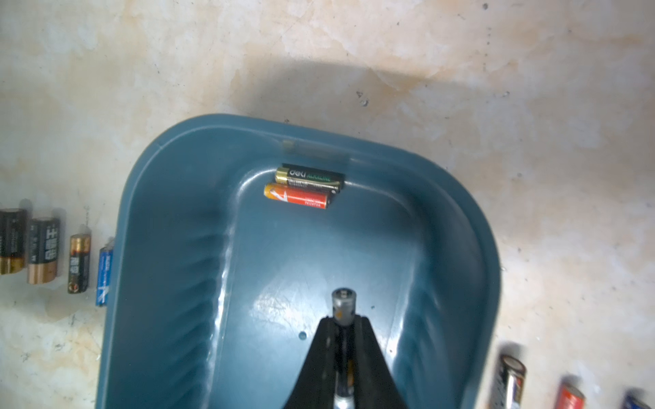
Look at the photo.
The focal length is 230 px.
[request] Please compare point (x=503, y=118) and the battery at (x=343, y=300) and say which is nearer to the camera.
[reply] The battery at (x=343, y=300).
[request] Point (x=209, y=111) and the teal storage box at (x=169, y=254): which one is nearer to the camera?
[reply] The teal storage box at (x=169, y=254).
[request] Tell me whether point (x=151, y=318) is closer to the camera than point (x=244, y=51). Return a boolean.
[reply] True
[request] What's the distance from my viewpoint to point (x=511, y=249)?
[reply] 5.7 in.
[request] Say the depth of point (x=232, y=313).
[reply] 6.6 in.
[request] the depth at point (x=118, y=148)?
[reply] 6.9 in.
